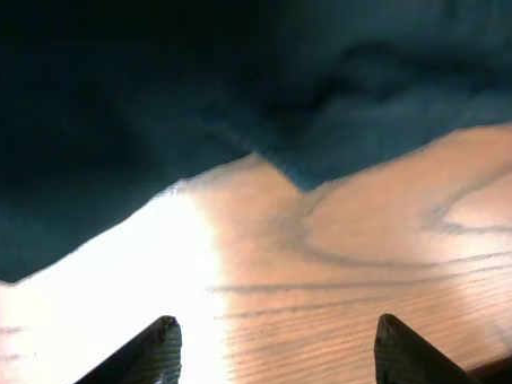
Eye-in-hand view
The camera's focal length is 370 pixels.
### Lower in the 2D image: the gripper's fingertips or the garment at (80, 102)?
the gripper's fingertips

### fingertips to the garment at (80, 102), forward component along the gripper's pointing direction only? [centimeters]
around 5.8 cm

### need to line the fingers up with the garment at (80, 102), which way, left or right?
left

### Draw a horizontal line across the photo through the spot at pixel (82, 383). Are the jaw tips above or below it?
above

